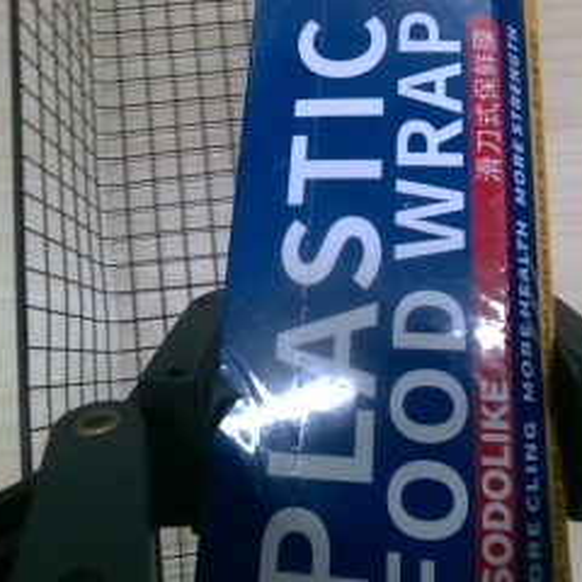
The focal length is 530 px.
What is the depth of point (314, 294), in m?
0.077
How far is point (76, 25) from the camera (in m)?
0.259
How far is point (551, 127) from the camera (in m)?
0.264
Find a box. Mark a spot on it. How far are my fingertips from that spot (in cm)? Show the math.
Where the fingertips would meet: pixel (365, 326), depth ≈ 11.4 cm
Box: pixel (386, 478), depth ≈ 6.9 cm
Ahead = object depth − fingertip depth = 6.9 − 11.4 = -4.5 cm
Right of the fingertips ≈ -0.1 cm
Down from the fingertips ≈ 1.7 cm
Total distance = √(ahead² + right² + down²) = √((-4.5)² + (-0.1)² + 1.7²) = 4.8 cm
